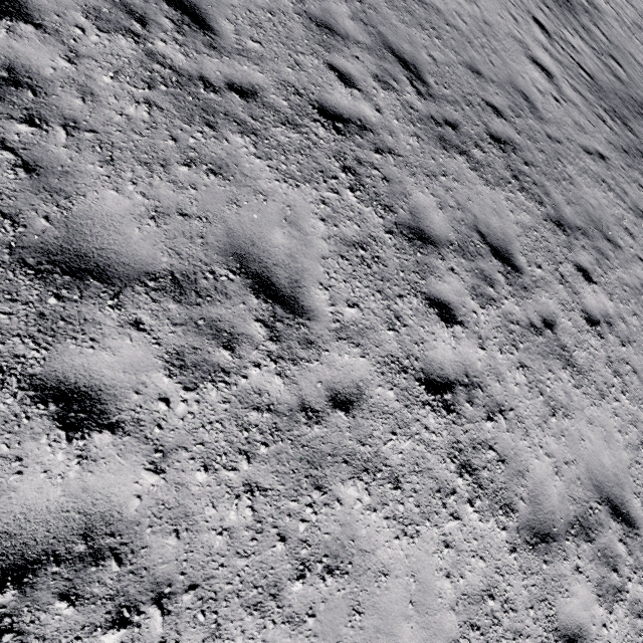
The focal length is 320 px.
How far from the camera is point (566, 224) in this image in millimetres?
6719

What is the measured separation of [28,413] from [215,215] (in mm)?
2318

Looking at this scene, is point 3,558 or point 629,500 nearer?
point 3,558

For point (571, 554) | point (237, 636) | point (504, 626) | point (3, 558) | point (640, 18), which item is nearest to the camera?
point (3, 558)

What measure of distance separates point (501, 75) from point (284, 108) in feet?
23.1

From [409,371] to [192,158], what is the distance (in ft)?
11.3

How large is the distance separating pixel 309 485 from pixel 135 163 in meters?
3.59

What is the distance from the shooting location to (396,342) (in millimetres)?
3895

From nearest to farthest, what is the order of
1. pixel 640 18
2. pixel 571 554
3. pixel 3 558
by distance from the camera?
pixel 3 558 < pixel 571 554 < pixel 640 18

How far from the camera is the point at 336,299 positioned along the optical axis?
12.2 ft

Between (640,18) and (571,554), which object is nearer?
(571,554)

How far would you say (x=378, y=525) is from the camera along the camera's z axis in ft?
10.3

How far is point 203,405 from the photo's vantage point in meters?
2.81

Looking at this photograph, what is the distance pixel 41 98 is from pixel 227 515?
4175 mm

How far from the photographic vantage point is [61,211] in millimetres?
2799

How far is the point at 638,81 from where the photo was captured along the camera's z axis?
1452cm

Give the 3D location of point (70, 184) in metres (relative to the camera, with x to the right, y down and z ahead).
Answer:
(-2.26, -1.24, 2.90)

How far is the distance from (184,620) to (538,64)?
562 inches

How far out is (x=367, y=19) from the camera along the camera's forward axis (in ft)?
20.4

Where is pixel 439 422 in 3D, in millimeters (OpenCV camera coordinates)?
(1394, 1192, 3797)

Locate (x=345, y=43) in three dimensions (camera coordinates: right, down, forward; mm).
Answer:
(409, -4813, 5570)

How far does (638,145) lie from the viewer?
10.9 metres

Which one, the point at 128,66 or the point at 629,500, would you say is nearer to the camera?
the point at 128,66
